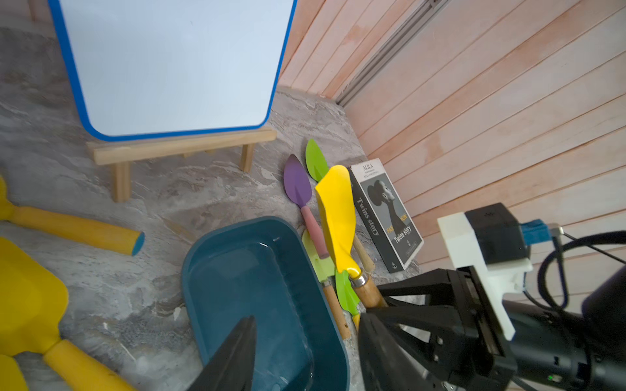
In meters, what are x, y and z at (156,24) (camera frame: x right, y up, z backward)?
(-0.123, 0.135, -0.179)

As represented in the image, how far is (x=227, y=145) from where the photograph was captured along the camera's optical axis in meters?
0.29

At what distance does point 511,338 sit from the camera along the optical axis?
0.580ft

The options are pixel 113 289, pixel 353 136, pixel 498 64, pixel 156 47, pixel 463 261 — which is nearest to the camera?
pixel 463 261

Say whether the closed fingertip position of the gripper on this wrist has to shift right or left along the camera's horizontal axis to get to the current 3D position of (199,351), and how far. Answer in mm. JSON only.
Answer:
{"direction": "left", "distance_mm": 100}

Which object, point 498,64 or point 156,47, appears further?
point 498,64

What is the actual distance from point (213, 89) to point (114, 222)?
18.2 centimetres

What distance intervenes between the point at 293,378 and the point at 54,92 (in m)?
0.46

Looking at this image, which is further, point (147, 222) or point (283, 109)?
point (283, 109)

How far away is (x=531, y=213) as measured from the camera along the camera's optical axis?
530 mm

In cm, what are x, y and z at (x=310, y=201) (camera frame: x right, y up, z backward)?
(0.6, -0.4, -47.3)

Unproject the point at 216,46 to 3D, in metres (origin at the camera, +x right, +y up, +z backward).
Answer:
(-0.092, 0.145, -0.221)

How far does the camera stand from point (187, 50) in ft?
0.67

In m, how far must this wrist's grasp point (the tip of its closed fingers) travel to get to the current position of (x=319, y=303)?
0.24

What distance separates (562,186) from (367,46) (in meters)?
0.57

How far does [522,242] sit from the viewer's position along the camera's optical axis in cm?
14.6

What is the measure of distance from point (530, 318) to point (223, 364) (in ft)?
0.81

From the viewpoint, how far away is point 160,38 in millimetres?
186

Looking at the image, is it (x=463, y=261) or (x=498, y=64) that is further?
(x=498, y=64)

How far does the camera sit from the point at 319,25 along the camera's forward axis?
495mm

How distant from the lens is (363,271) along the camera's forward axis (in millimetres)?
220

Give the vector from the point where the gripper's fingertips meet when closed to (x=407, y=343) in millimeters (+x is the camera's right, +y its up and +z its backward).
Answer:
(95, -78, -115)

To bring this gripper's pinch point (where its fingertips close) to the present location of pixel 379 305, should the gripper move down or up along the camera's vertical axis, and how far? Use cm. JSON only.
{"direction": "down", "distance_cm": 4.9}

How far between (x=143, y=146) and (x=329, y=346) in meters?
0.33

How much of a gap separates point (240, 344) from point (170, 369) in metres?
0.24

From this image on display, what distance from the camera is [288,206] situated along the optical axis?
429mm

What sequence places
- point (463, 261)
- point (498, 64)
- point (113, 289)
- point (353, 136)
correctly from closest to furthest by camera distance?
point (463, 261) → point (113, 289) → point (498, 64) → point (353, 136)
